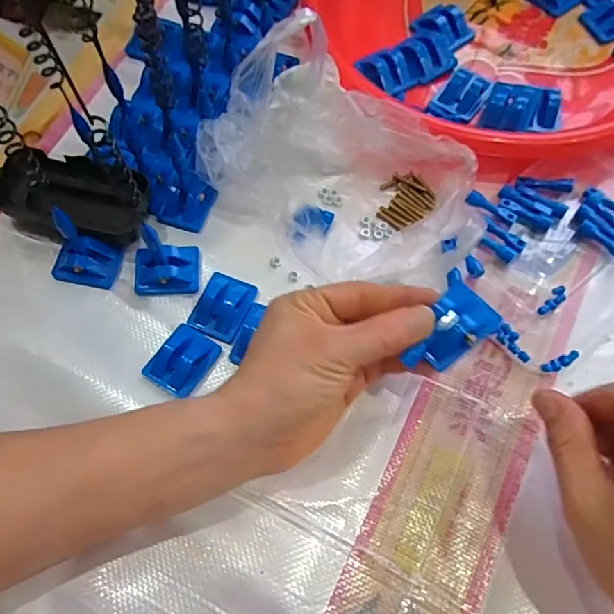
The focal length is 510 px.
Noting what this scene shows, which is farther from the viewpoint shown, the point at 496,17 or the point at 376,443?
the point at 496,17

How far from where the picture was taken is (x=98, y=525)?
24.8 centimetres

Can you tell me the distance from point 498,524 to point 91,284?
30.2 cm

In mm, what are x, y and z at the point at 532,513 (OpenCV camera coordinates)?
(131, 124, 295)

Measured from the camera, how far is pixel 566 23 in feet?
1.553

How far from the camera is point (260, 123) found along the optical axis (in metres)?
0.358

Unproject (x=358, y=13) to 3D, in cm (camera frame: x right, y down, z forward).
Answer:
(4.0, -23.7, 47.3)

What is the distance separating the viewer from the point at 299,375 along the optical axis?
251mm

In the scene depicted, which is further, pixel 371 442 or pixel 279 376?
pixel 371 442

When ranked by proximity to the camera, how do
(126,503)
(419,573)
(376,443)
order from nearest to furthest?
(126,503)
(419,573)
(376,443)

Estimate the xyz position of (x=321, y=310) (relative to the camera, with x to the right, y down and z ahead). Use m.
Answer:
(0.007, 0.005, 0.288)

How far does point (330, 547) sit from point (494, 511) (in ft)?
0.317

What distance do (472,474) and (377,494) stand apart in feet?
0.189

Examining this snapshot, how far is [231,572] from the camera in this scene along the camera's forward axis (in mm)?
268

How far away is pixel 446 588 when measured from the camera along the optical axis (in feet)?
0.878

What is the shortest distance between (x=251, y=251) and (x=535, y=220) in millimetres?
197

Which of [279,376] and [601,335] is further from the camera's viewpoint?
[601,335]

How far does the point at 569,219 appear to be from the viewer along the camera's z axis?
38.2 centimetres

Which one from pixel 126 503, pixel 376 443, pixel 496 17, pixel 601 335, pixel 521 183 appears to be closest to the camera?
pixel 126 503

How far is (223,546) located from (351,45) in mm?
402

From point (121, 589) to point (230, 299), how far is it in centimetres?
18.7

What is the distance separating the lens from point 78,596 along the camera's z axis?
26.1 centimetres

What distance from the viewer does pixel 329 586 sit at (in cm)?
26.8
